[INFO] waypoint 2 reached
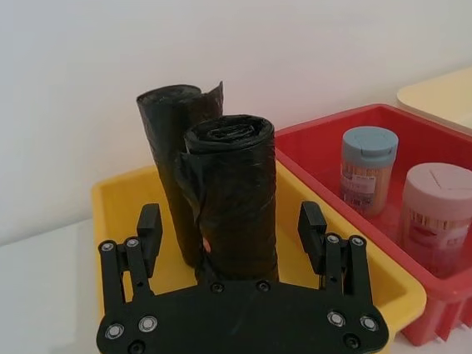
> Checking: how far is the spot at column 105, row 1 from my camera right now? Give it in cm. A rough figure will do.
31
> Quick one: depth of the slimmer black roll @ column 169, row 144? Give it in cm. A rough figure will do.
23
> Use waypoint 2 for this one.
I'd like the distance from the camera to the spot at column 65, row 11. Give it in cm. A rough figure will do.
31
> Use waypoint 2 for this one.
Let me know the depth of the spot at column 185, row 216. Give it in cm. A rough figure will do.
27
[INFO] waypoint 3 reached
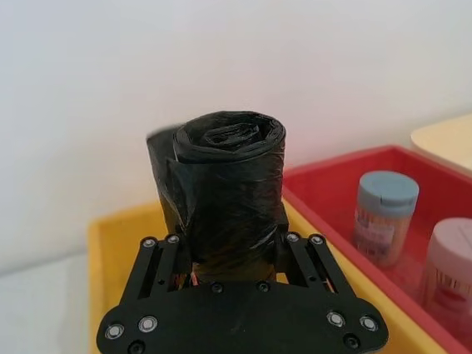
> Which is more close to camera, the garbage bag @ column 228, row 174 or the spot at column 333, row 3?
garbage bag @ column 228, row 174
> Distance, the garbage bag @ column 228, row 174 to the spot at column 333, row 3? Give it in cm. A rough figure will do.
34
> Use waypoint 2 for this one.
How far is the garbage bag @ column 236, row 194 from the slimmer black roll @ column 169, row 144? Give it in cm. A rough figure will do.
8
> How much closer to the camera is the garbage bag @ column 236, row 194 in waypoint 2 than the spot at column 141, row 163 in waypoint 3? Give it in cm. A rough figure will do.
19
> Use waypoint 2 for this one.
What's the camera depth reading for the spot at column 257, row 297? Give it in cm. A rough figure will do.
11
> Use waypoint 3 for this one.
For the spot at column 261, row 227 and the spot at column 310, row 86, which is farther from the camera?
spot at column 310, row 86
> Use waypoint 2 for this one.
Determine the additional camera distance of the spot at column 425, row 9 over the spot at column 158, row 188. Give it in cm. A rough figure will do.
12
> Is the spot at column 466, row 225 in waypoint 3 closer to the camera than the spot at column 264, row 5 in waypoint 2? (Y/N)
Y
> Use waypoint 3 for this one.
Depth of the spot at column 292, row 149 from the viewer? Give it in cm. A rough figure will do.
43
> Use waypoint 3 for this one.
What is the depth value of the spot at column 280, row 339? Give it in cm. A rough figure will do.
9
